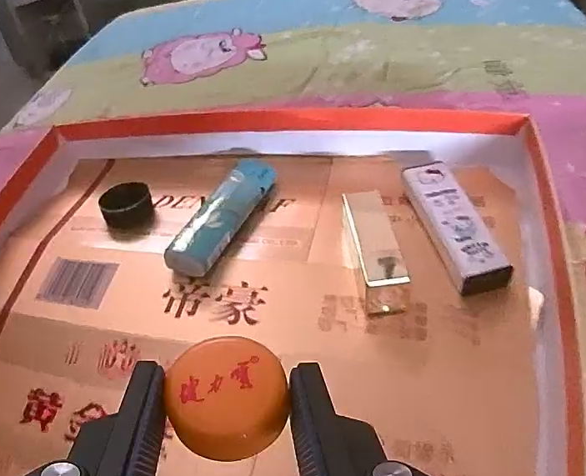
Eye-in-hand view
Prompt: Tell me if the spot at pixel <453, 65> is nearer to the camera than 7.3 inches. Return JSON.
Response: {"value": false}

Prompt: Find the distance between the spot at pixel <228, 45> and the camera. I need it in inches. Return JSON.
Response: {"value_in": 17.4}

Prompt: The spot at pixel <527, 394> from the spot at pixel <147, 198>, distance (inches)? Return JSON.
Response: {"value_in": 8.3}

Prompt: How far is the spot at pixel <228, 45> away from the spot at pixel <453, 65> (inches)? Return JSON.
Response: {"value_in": 7.9}

